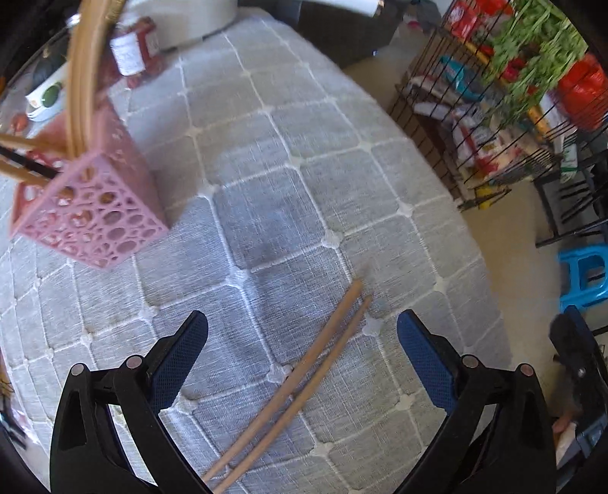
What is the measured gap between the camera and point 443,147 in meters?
0.357

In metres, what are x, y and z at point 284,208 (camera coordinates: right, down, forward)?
(-0.014, -0.029, 0.171)

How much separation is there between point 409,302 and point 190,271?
16.2cm

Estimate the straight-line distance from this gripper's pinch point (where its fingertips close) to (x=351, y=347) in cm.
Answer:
5.1

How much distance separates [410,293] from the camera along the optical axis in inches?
6.54

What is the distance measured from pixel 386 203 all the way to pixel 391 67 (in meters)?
1.057

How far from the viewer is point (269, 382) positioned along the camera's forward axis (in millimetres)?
136

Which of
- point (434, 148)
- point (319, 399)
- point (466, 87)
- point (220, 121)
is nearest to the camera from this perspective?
point (319, 399)

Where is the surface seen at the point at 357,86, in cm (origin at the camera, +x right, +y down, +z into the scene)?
(6.5, -19.4, 22.6)

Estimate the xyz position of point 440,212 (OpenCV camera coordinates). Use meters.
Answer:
(0.128, -0.033, 0.191)

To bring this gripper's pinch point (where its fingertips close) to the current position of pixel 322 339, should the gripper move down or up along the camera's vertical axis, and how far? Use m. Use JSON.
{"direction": "down", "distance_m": 0.026}

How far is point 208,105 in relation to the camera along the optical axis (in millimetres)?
188

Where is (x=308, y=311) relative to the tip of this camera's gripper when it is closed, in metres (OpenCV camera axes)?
(0.004, 0.008, 0.023)

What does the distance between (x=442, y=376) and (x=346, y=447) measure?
12.1cm

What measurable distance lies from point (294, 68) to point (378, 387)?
1.084 ft

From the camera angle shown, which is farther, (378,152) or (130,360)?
(378,152)

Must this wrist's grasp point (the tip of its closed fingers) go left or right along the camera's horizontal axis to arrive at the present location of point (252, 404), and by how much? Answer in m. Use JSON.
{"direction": "left", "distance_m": 0.034}

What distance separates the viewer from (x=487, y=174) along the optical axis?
0.933ft

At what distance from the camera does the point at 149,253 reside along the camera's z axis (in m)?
0.146

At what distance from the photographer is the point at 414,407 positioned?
13.9 cm

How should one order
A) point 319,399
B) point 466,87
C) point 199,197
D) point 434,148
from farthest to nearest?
point 434,148, point 466,87, point 199,197, point 319,399

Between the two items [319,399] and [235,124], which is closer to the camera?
[319,399]

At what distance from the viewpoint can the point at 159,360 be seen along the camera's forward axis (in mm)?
65

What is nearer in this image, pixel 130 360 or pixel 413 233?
pixel 130 360

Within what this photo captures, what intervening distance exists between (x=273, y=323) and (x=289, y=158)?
129 mm

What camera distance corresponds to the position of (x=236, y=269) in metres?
0.154

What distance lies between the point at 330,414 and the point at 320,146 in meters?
0.213
